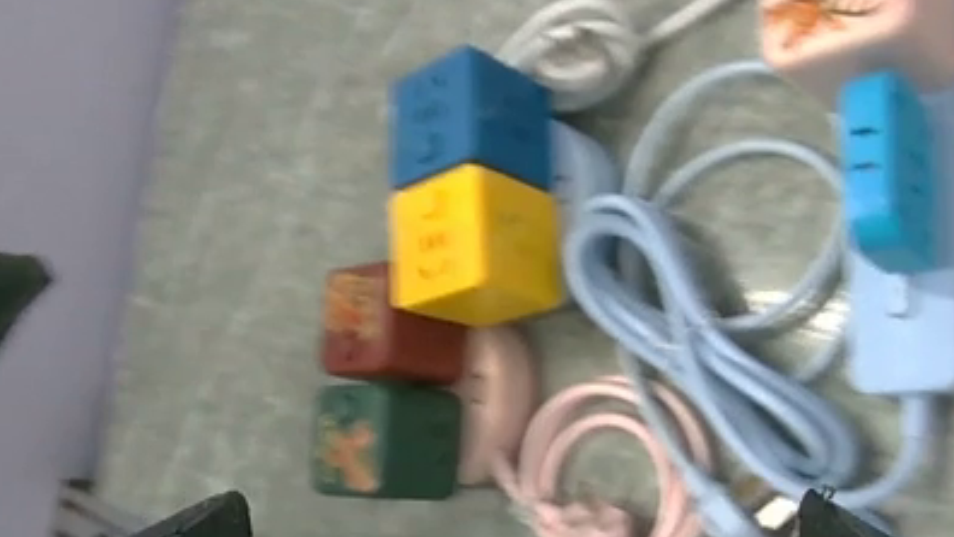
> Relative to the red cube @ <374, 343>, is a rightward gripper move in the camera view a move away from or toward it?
away from
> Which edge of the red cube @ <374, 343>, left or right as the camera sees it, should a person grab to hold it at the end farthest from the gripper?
left
